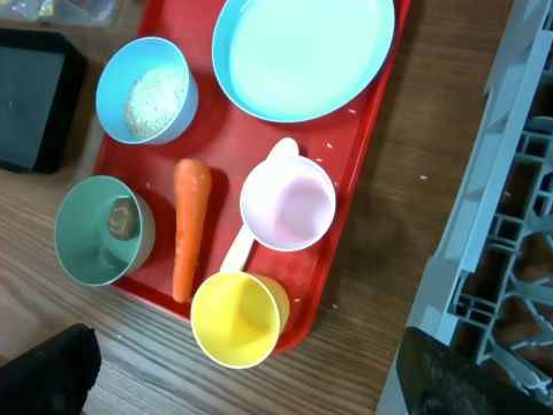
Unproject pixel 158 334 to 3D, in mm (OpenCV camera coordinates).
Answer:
(-132, 142, 407)

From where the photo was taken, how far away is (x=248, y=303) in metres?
0.367

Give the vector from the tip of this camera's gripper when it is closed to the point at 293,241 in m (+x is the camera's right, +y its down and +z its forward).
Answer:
(0.021, -0.007, 0.212)

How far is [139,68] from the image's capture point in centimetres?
42.2

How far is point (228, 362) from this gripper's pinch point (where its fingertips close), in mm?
221

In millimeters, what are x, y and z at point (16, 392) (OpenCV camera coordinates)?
(-45, 32, 60)

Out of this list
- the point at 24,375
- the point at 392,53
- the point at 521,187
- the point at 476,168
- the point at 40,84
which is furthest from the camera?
the point at 40,84

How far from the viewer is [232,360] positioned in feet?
0.981

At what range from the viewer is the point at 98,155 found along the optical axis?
0.437 meters

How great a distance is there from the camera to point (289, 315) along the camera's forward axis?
0.365m

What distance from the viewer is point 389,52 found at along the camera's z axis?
1.175ft

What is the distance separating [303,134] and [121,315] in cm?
29.1

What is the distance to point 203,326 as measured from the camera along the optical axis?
314 mm

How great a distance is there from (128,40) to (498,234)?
0.460 metres

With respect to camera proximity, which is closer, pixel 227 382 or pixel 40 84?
pixel 227 382

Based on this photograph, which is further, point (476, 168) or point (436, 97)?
point (436, 97)

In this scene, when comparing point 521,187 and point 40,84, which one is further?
point 40,84

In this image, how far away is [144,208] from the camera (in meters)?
0.394

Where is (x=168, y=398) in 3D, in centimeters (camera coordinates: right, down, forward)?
(-11.7, 20.7, 39.6)

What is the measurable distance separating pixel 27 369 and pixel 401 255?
1.079 feet

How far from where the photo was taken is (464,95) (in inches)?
13.90

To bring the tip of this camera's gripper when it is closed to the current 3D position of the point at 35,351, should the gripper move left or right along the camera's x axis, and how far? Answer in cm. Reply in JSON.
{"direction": "left", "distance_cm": 4.1}

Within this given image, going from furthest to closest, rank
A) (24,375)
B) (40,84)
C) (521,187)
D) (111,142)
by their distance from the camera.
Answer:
(40,84) > (111,142) > (521,187) > (24,375)

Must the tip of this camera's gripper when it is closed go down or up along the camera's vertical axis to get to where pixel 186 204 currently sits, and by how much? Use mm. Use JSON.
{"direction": "up", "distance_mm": 38}

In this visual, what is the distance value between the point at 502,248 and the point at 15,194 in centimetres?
56.9

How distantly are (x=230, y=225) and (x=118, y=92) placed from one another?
0.680 ft

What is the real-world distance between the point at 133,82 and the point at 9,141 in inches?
8.82
